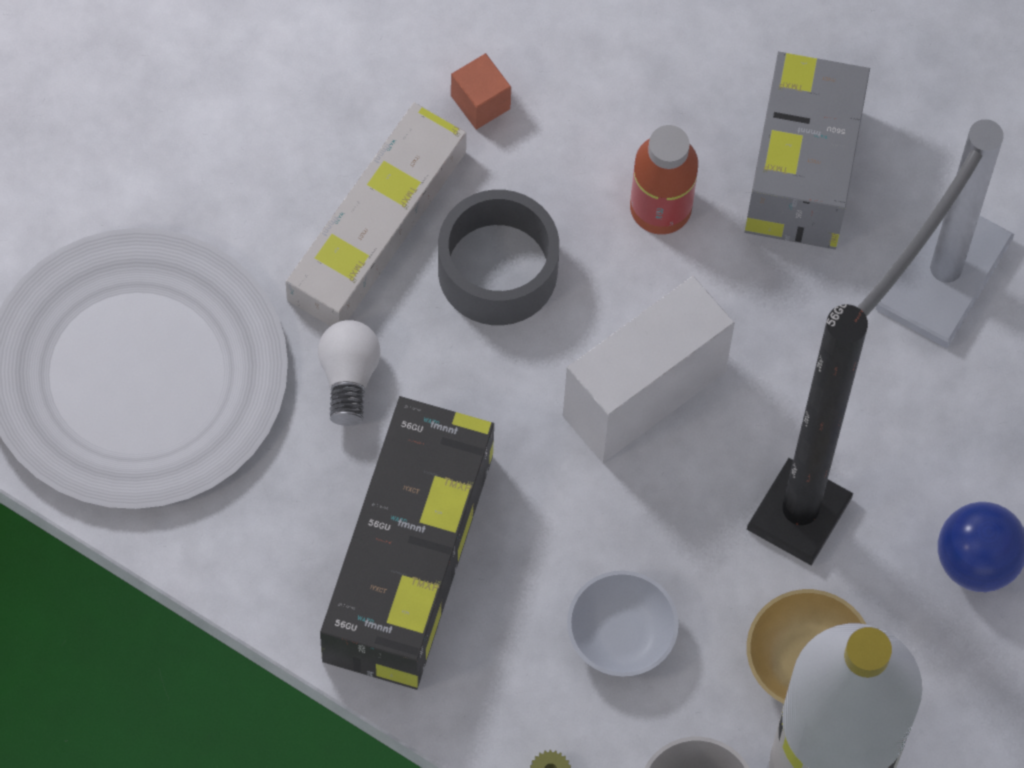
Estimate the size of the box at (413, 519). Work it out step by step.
Real size: about 20.3 cm
Edge pixels: (364, 674), (449, 410)
Apparent size = sqrt((449 - 364)^2 + (674 - 410)^2) = 277 px
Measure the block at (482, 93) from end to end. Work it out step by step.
Real size: about 4.9 cm
Edge pixels: (465, 65), (496, 117)
Apparent size = sqrt((496 - 465)^2 + (117 - 65)^2) = 61 px
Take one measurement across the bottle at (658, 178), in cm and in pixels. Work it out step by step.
Real size: about 4.7 cm
Edge pixels: (633, 175), (695, 183)
Apparent size = sqrt((695 - 633)^2 + (183 - 175)^2) = 63 px
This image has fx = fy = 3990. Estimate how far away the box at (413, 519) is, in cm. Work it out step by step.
Depth = focal length * real size / apparent size = 3990 * 20.3 / 277 = 292.4 cm
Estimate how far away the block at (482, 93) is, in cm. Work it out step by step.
Depth = focal length * real size / apparent size = 3990 * 4.9 / 61 = 320.5 cm
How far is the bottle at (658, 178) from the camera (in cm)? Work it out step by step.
Depth = focal length * real size / apparent size = 3990 * 4.7 / 63 = 297.7 cm
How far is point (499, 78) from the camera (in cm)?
306.6
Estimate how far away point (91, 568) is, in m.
3.844
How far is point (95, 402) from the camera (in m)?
2.998
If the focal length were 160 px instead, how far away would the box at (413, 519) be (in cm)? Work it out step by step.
Depth = focal length * real size / apparent size = 160 * 20.3 / 277 = 11.7 cm
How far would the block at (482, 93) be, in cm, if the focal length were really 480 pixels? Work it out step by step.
Depth = focal length * real size / apparent size = 480 * 4.9 / 61 = 38.6 cm
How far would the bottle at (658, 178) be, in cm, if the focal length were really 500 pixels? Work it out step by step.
Depth = focal length * real size / apparent size = 500 * 4.7 / 63 = 37.3 cm
